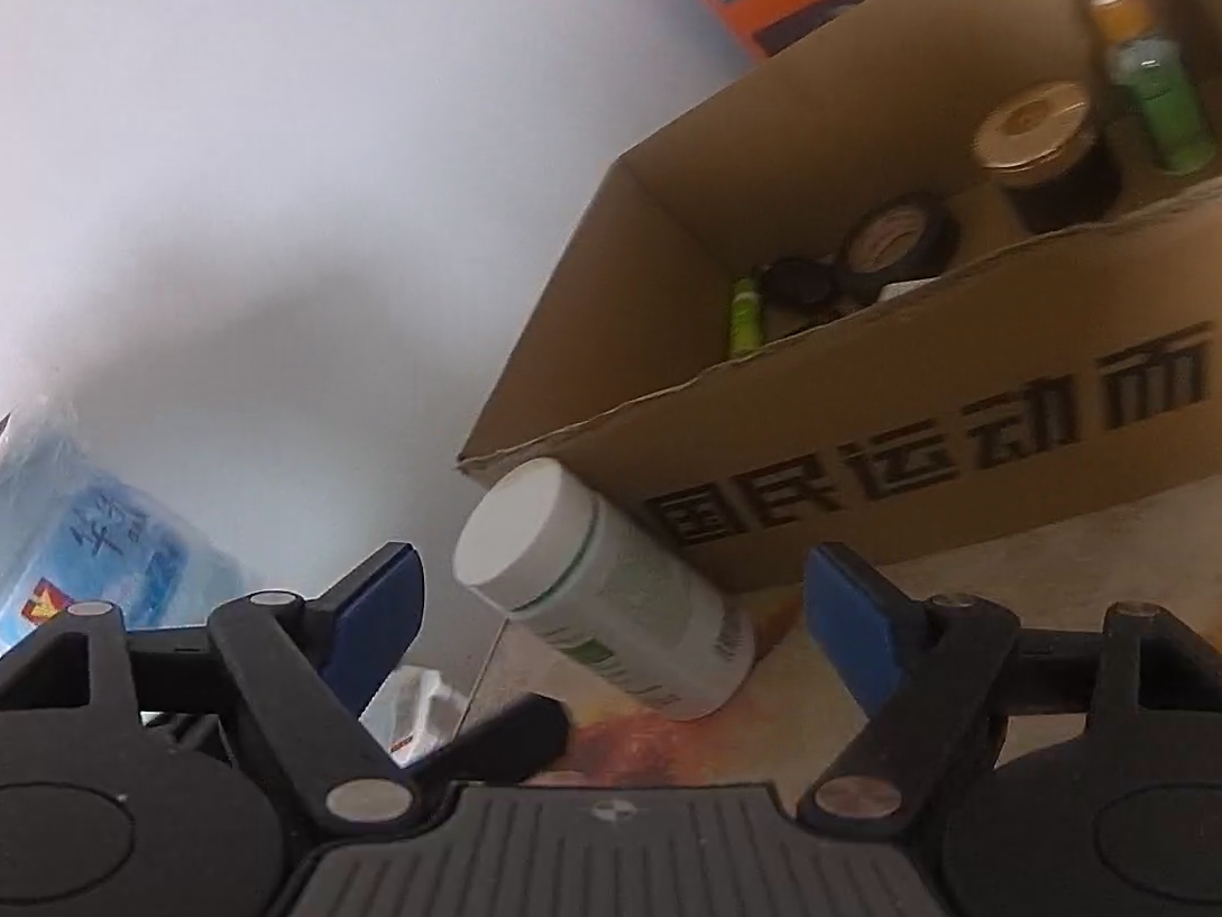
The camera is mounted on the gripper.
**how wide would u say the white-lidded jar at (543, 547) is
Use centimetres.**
4.8

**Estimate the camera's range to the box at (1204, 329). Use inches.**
6.4

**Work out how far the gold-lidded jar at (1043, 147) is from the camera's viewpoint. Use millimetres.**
291

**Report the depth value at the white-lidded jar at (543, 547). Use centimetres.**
24.6

